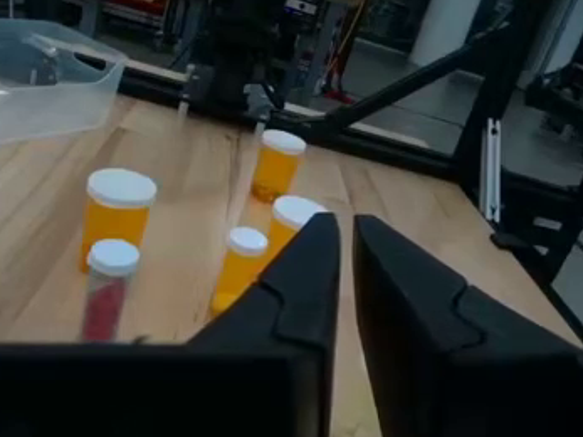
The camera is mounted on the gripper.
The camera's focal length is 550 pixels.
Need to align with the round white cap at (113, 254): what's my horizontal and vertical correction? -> Correction is 115 mm to the left and 102 mm down.
